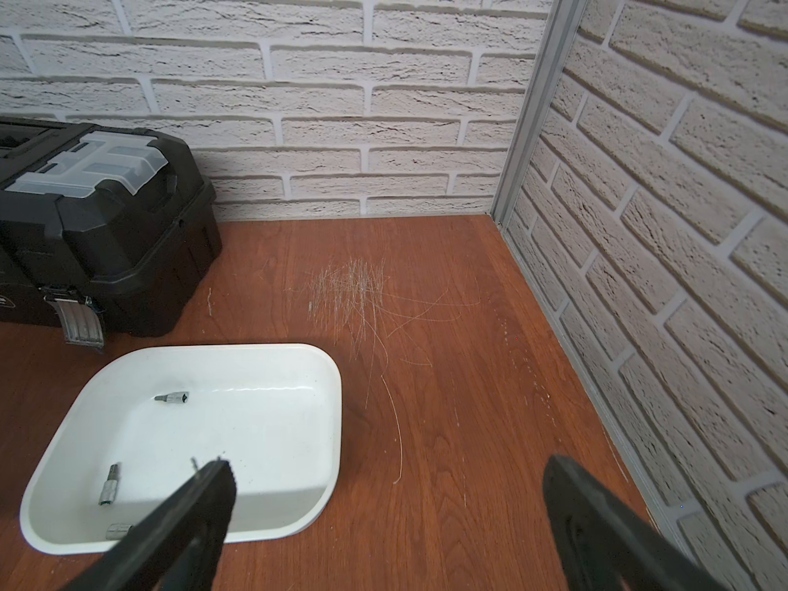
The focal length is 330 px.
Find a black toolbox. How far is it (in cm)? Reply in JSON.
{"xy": [77, 237], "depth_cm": 31.7}
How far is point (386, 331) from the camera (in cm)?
46.3
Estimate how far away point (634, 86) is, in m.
0.38
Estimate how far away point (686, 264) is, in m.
0.34
